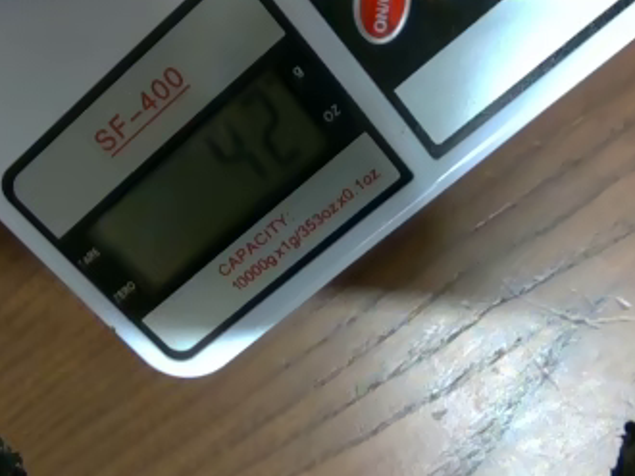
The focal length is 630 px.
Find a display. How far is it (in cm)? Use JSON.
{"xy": [258, 147], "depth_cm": 12.8}
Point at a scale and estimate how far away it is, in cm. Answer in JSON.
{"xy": [203, 93], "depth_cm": 12.5}
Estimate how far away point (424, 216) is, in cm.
14.9
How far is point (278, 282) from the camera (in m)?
0.137
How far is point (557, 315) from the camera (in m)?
0.152
